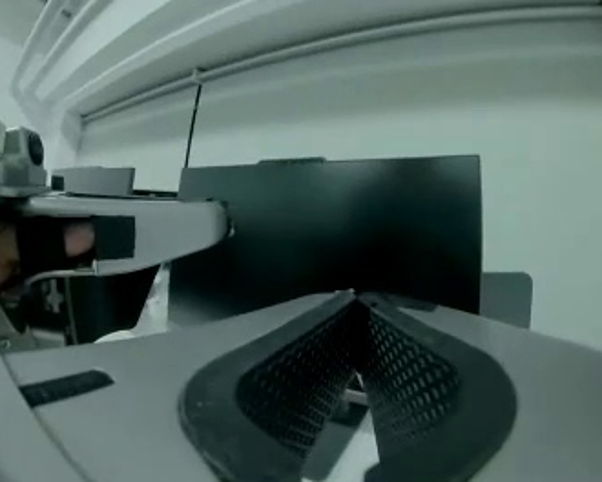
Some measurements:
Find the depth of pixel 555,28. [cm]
40.5

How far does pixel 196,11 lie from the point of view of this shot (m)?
0.890

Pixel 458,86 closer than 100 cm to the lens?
yes

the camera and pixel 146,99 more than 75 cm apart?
yes

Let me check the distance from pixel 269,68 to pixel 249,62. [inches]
3.5

